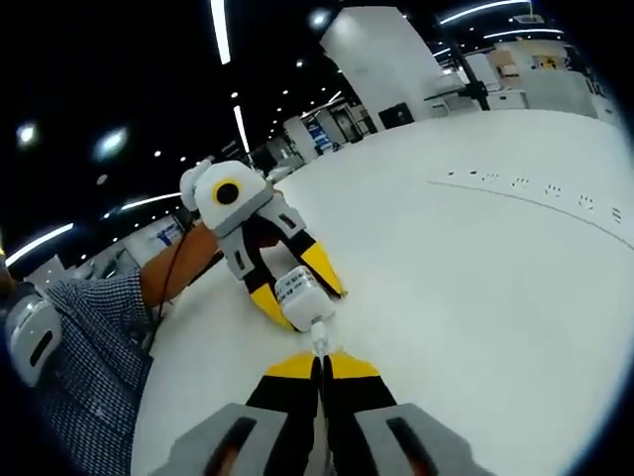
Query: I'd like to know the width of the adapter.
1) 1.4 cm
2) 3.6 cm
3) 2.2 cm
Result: 2)
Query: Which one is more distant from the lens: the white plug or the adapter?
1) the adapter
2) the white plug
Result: 1)
